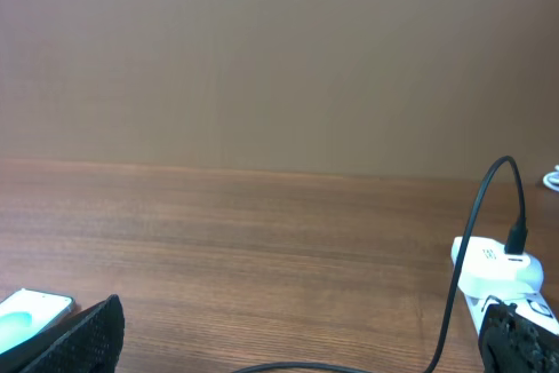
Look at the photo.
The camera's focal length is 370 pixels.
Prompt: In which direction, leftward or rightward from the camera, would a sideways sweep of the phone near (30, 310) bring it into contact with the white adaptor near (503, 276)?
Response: rightward

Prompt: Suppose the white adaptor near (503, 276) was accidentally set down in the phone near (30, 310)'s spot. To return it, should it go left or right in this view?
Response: right

